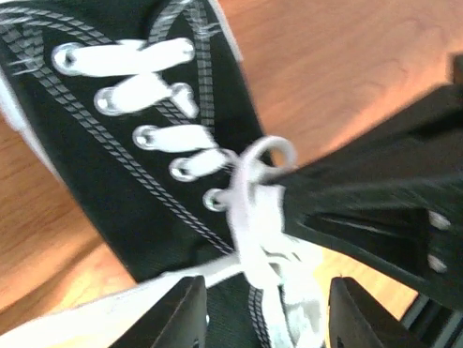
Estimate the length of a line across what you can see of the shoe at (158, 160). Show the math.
Physical span: about 7.8 cm
Edges: (78, 202), (254, 110)
Span in the image = sqrt((254 - 78)^2 + (202 - 110)^2) = 199 px
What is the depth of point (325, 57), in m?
0.22
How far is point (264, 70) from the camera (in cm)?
19.6
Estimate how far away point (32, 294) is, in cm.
13.7
